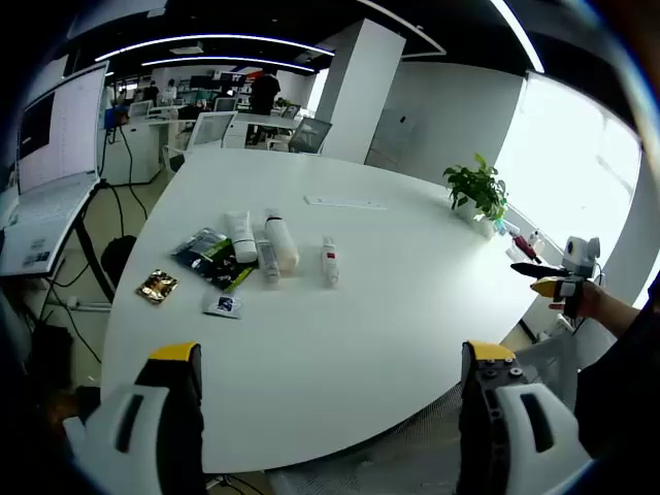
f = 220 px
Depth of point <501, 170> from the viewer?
Roughly 1.89m
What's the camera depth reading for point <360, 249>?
Roughly 0.51m
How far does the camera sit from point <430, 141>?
Roughly 2.69m
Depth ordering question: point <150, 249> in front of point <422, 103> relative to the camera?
Yes
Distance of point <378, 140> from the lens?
Roughly 3.62m
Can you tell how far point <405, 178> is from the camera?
Roughly 1.34m
